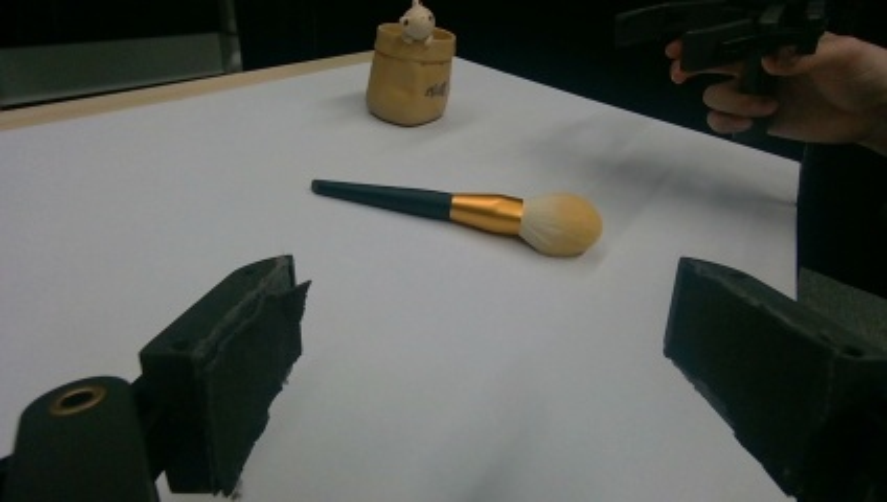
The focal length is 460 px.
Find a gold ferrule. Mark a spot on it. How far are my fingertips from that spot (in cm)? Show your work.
Where the fingertips would meet: at (482, 281), depth ≈ 11.4 cm
Gold ferrule: at (488, 212), depth ≈ 29.5 cm
Forward = object depth − fingertip depth = 29.5 − 11.4 = 18.1 cm
Right of the fingertips ≈ 1.9 cm
Down from the fingertips ≈ -3.3 cm
Total distance = √(forward² + right² + down²) = √(18.1² + 1.9² + (-3.3)²) = 18.5 cm
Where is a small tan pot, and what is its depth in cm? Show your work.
Location: (408, 88)
Opposite edges: (402, 125), (415, 42)
Size in the image = √((415 − 402)² + (125 − 42)²) = 84 px
Actual size ≈ 7.2 cm
Distance = focal length × actual size / size in the image = 460 × 7.2 / 84 = 39.4 cm
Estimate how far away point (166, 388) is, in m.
0.06
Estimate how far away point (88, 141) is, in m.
0.32
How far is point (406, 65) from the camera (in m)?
0.40
